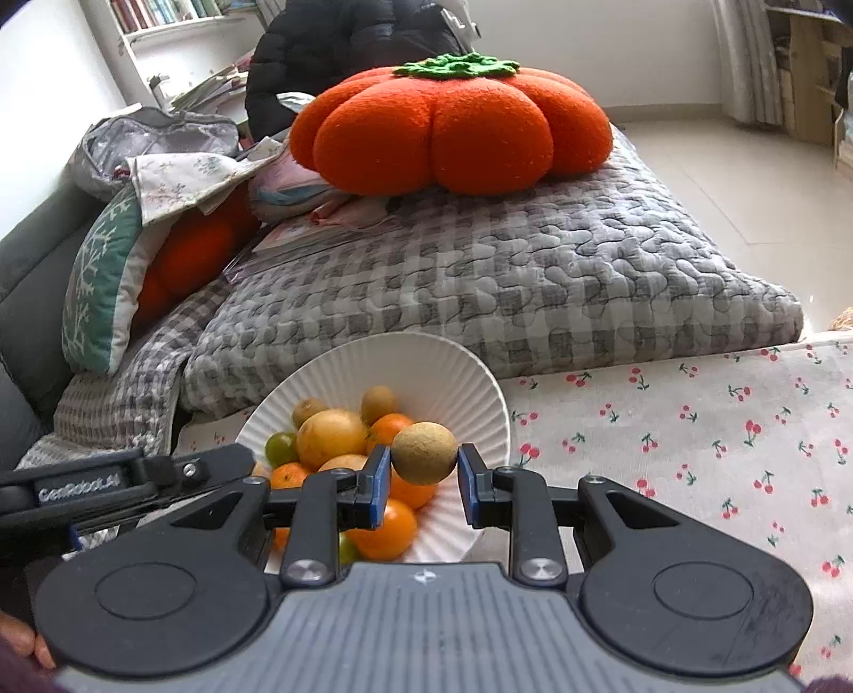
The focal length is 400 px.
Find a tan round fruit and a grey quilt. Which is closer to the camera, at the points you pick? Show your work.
Tan round fruit: at (421, 448), depth ≈ 13.1 cm
Grey quilt: at (596, 270), depth ≈ 25.2 cm
Compare the depths: 13.1 < 25.2
Closer: tan round fruit
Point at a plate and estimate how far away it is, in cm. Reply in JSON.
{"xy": [440, 381], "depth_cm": 26.4}
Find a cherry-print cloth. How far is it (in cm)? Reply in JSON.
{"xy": [741, 441], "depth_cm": 18.3}
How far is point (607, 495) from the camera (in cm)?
8.2
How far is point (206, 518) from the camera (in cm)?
7.4
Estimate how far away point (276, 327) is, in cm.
34.4
